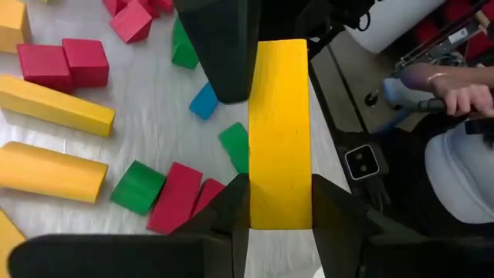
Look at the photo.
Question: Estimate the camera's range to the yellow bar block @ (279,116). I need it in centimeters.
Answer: 9.9 cm.

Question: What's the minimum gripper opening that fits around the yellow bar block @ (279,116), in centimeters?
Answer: 2.4 cm.

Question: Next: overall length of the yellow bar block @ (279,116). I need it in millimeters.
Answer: 75 mm.

